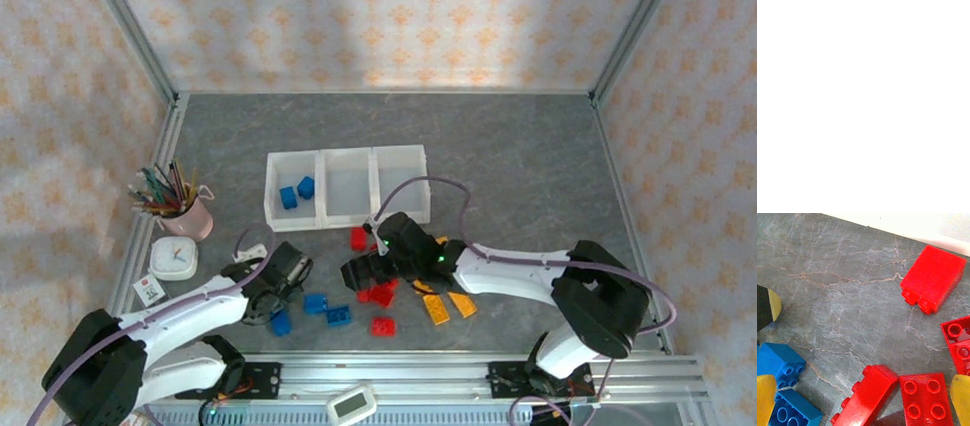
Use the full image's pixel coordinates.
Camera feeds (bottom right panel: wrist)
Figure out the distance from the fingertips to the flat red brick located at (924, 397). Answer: Around 2.2 in.
